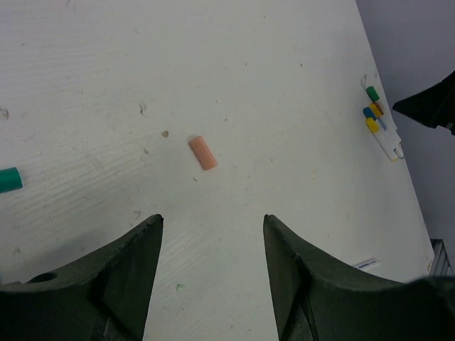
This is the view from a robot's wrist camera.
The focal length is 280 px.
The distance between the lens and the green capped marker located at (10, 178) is 6.1 in.
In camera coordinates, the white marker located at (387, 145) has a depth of 20.8 in.
